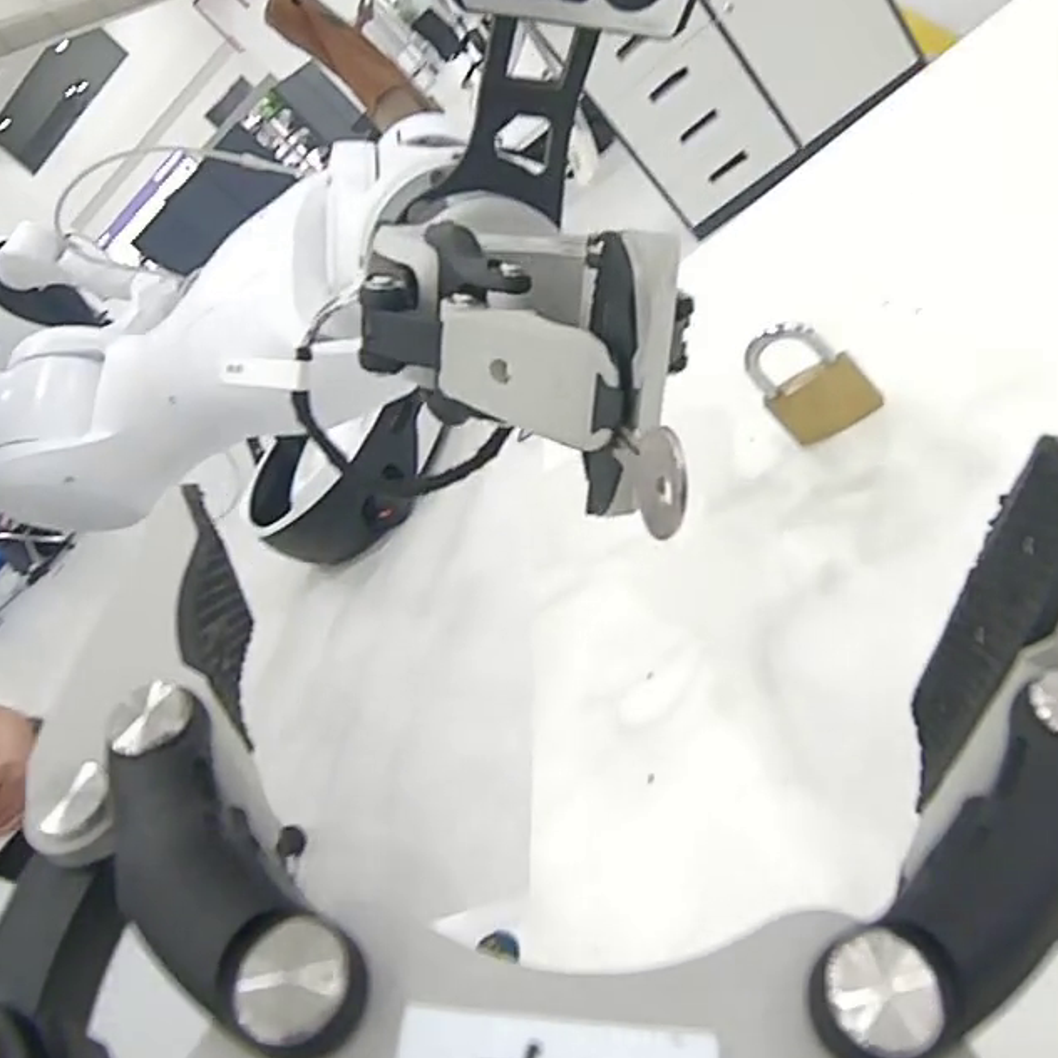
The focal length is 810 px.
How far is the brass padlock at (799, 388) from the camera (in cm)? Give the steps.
Real size: about 3.8 cm
Endpoints: (772, 412), (841, 353)
Apparent size = sqrt((841 - 772)^2 + (412 - 353)^2) = 91 px
Distance = focal length * real size / apparent size = 810 * 3.8 / 91 = 33.8 cm
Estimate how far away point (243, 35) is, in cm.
523.8
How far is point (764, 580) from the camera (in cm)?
33.5
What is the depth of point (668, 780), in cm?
30.6
